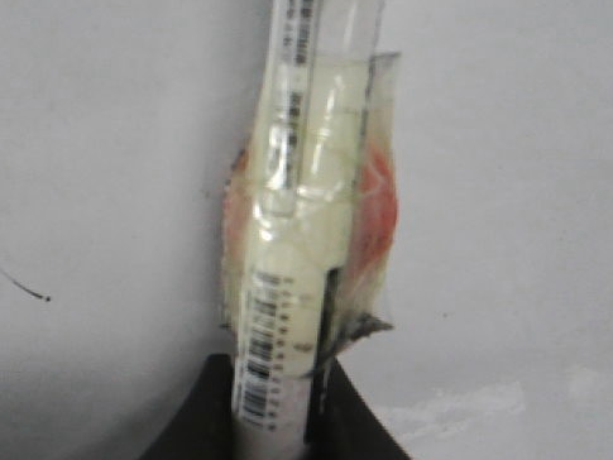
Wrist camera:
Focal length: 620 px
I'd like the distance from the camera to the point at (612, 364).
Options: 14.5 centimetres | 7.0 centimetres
14.5 centimetres

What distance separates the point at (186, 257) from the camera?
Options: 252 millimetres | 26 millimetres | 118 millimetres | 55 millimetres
118 millimetres

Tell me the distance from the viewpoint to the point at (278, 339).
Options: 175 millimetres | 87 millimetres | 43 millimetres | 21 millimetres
87 millimetres

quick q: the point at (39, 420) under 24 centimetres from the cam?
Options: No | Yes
Yes

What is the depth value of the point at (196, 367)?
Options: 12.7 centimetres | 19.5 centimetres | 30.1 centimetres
12.7 centimetres

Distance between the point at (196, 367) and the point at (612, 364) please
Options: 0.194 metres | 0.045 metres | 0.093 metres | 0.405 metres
0.093 metres

